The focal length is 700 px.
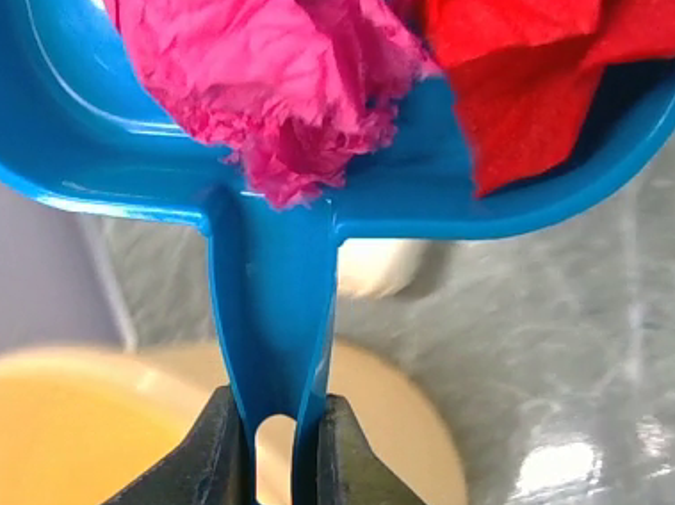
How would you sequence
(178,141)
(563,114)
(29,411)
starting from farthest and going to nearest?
(29,411) → (178,141) → (563,114)

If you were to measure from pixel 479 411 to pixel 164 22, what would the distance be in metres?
0.36

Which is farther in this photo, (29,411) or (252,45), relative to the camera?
(29,411)

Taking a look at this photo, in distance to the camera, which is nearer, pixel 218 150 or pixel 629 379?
pixel 218 150

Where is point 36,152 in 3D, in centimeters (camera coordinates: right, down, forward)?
(-4.9, -1.6, 11.5)

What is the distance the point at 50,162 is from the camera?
0.375ft

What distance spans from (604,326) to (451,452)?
0.12 meters

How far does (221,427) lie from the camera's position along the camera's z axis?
110mm

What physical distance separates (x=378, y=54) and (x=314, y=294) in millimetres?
40

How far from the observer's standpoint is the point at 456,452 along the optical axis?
0.43 metres

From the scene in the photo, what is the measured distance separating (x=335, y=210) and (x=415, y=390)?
337mm

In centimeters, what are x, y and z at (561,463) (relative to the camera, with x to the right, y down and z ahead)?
(13.4, 12.5, 40.7)

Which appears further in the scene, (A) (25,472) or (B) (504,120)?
(A) (25,472)

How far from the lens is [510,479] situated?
417 millimetres

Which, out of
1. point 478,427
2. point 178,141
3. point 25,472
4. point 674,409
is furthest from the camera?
point 478,427

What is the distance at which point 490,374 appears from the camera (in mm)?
423

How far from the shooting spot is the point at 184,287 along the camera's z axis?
1.636ft

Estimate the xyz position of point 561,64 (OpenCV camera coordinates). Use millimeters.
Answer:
(32, -27, 105)

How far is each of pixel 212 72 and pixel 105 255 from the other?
44.5cm

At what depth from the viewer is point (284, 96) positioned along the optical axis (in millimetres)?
111

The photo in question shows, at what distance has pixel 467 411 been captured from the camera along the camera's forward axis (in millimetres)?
427

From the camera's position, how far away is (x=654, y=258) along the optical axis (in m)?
0.39
